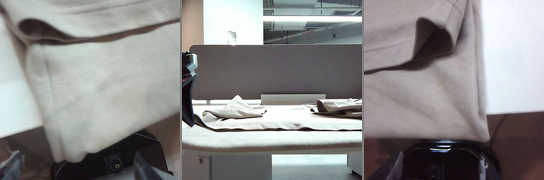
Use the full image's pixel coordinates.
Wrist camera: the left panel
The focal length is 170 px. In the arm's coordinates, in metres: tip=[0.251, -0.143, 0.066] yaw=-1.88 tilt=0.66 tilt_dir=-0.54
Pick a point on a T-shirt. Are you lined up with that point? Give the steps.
T-shirt: at (112, 85)
Spot straight below the gripper: (72, 146)
Gap right in the picture ≈ 0.032 m
Gap up in the picture ≈ 0.049 m
Picture right, in the arm's axes = (cos(yaw), sin(yaw)) = (cos(-1.88), sin(-1.88)) = (-0.304, -0.953)
Picture up, in the arm's axes = (-sin(yaw), cos(yaw)) = (0.953, -0.304)
Move = gap right × picture right + gap up × picture up = 0.032 × (-0.304, -0.953) + 0.049 × (0.953, -0.304) = (0.037, -0.045) m
New position = tip + move = (0.251, -0.143) + (0.037, -0.045) = (0.288, -0.188) m
Length of the move = √(0.037² + (-0.045)²) = 0.058 m
Lined up (within 0.02 m)? 0.058 ≥ 0.02, so no
